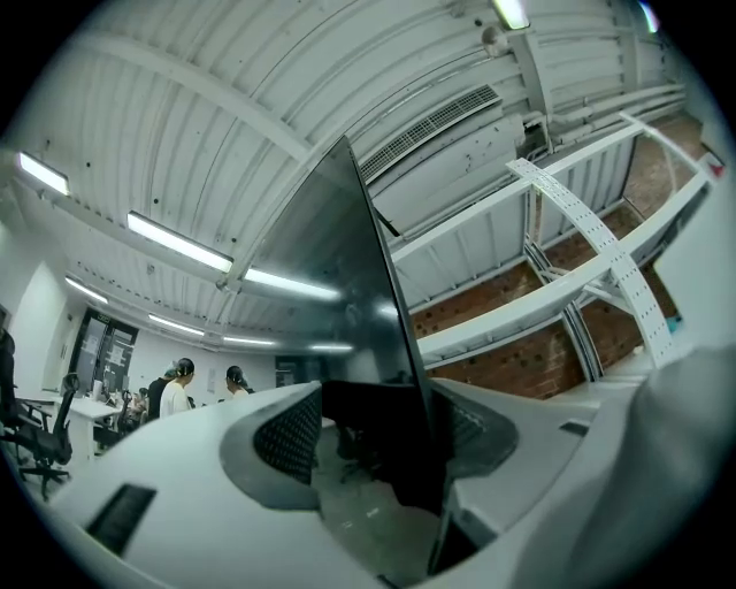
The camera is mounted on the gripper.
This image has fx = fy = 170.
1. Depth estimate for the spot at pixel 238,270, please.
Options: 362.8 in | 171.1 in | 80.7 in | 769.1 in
80.7 in
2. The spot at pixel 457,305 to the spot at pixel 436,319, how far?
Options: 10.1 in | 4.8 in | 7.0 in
7.0 in
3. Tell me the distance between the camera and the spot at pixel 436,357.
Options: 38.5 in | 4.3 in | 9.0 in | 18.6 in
38.5 in
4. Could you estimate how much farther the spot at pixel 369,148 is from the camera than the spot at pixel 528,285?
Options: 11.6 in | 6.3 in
11.6 in
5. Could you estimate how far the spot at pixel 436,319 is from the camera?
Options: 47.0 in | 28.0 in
47.0 in
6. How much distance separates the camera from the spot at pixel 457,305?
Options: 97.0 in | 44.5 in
44.5 in
